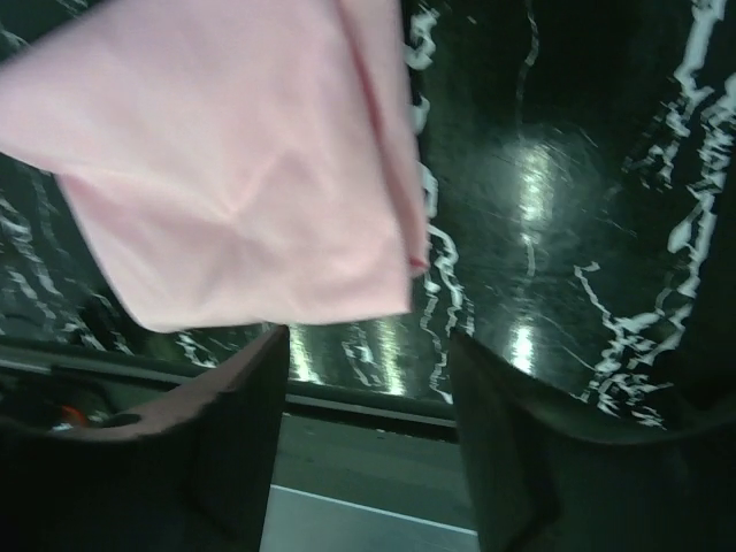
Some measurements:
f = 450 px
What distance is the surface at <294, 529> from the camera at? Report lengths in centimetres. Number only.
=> 51.7
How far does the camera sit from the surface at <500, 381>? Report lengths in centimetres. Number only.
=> 9.8
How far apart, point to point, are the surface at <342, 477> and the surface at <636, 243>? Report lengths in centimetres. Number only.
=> 32.4
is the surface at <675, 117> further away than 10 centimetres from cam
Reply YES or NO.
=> YES.
